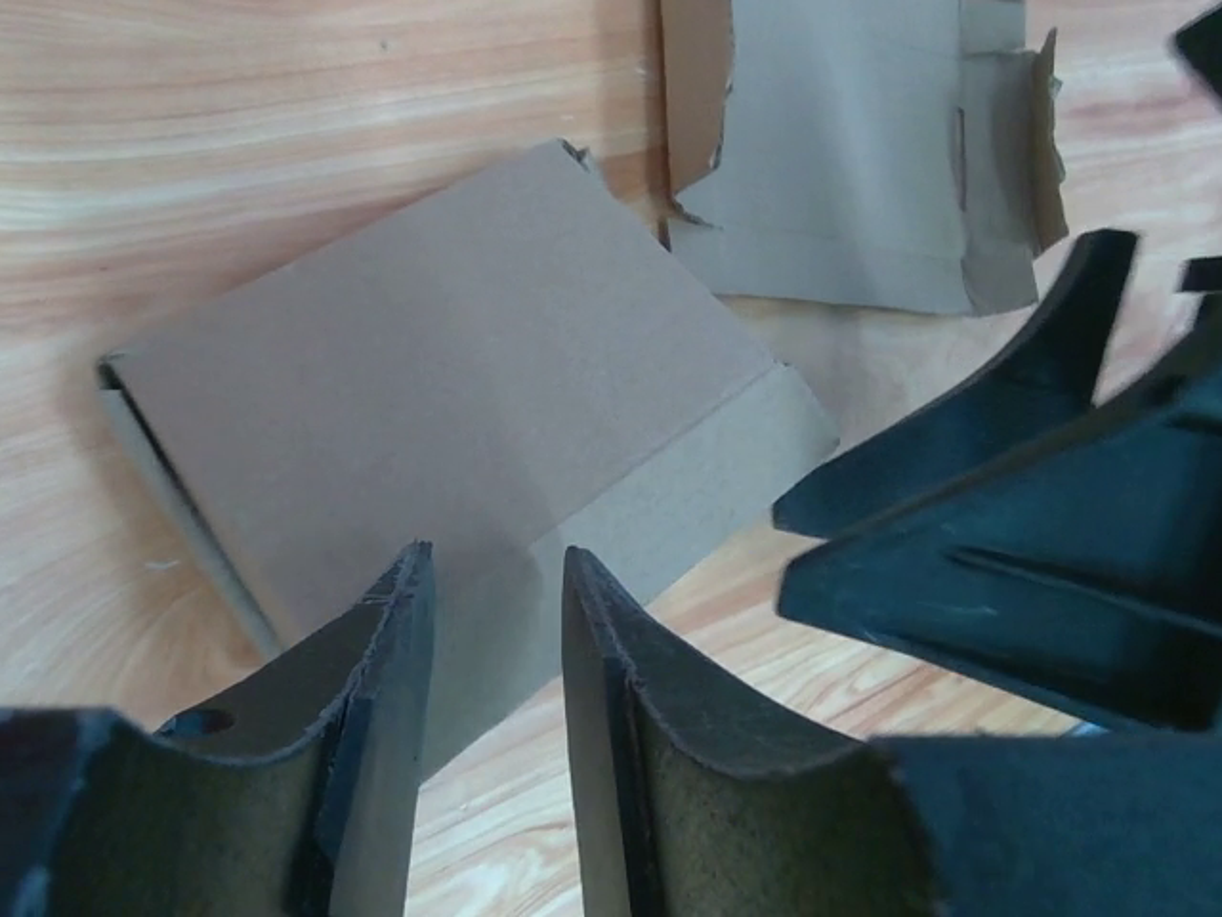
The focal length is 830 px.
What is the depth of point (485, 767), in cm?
23.2
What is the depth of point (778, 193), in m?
0.277
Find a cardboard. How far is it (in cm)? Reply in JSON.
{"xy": [480, 386], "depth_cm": 17.7}
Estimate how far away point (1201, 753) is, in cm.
3.3
